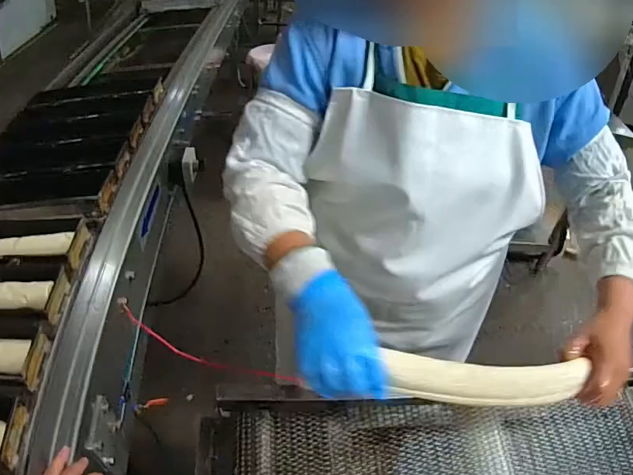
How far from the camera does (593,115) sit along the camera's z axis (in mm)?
559

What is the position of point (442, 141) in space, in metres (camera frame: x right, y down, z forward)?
(0.147, -0.116, 0.544)

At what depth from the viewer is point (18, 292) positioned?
0.61 metres

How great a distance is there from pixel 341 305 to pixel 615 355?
32.4 cm

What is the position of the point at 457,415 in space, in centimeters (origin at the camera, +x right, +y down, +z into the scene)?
(19.6, 24.4, 60.9)

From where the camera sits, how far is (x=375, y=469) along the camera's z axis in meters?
0.55

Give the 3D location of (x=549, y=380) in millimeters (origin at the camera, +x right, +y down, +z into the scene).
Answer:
(255, 152, 461)

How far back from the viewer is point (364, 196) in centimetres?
60.2

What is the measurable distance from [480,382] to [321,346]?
177 mm

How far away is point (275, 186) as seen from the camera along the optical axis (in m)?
0.58

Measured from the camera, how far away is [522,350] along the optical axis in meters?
1.67

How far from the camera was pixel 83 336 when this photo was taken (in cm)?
61.8

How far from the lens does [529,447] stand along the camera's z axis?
22.53 inches

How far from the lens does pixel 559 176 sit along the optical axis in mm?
616
